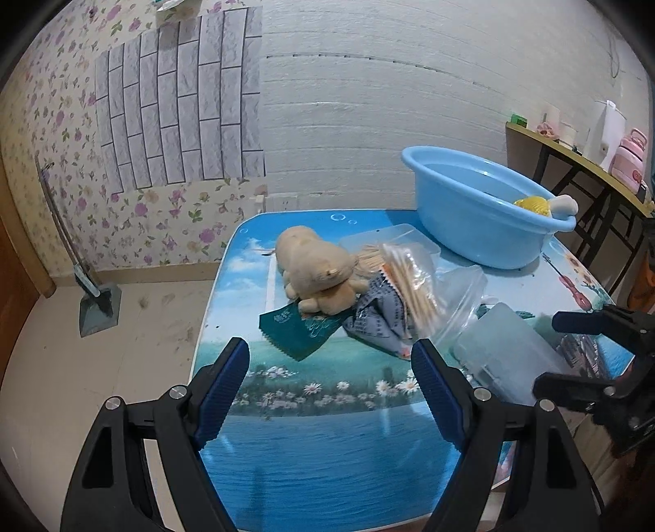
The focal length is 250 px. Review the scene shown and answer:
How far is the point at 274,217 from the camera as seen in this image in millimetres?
335

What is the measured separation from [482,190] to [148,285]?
1.292 m

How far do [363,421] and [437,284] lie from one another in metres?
0.104

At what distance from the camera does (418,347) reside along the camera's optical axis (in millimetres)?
103

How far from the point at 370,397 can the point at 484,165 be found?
406mm

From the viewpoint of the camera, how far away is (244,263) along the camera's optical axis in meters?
0.254

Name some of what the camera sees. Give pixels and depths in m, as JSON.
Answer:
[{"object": "grey patterned packet", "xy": [377, 323], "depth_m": 0.167}, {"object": "tan plush toy", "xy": [319, 270], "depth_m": 0.146}, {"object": "dark green packet", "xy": [299, 332], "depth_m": 0.175}]

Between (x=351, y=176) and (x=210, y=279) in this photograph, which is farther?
(x=210, y=279)

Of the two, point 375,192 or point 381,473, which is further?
point 375,192

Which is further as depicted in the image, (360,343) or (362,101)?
(362,101)

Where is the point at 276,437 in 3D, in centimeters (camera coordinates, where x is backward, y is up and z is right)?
(-12.6, -9.9, -3.2)

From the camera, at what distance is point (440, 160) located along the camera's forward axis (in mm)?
346

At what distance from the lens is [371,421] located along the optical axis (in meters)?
0.136

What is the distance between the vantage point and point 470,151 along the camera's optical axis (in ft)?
2.436

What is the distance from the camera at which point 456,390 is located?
7.1 cm

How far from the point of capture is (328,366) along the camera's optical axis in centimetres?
16.7

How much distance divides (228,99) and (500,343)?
2.725 ft

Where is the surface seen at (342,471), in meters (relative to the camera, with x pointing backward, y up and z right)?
(-0.110, -0.113, 0.007)
